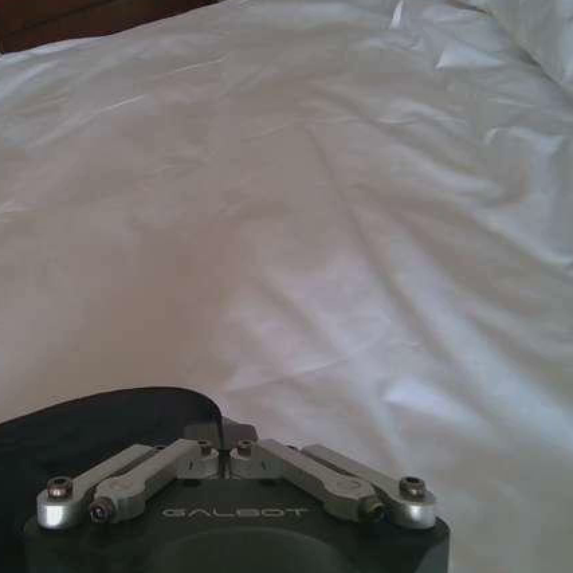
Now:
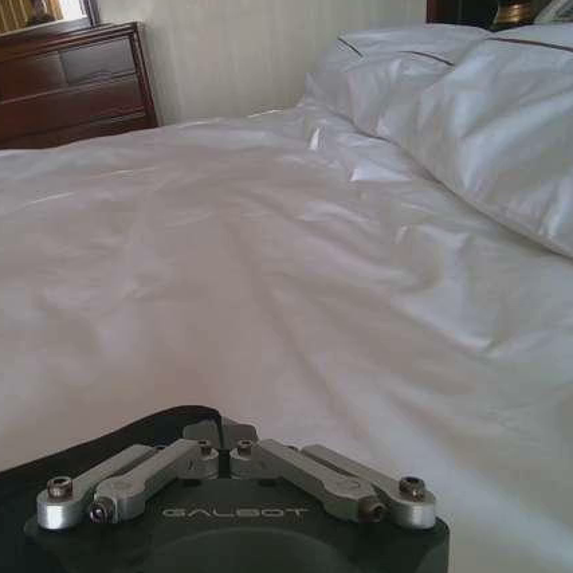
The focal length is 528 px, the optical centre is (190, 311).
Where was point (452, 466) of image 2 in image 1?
[524, 383]
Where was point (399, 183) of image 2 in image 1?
[491, 69]
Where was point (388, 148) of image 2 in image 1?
[481, 22]
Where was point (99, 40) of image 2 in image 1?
out of view
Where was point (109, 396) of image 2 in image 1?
[212, 316]
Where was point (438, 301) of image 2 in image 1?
[524, 214]
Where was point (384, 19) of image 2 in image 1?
out of view
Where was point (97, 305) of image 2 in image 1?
[188, 225]
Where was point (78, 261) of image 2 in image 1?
[163, 176]
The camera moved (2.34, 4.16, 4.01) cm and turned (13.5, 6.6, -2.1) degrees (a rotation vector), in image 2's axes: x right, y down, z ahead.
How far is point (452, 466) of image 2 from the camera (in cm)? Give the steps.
Same point in image 1: (524, 383)
Lens distortion: small
Without the rotation = (524, 383) rotated by (-13.5, -6.6, 2.1) degrees = (457, 519)
Parallax in y = 519 - 466 = 53 px
Pixels from centre = 519 - 311 = 208 px
Depth = (focal length * move down - pixels from centre * move ahead) / parallax = (528 * 4.16 - 208 * 4.01) / 53 = (2196.48 - 834.08) / 53 = 1362.4 / 53 = 25.7 cm
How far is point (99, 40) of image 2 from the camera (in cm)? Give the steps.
Same point in image 1: out of view, so can't triangulate
Estimated depth ~ 240.4 cm
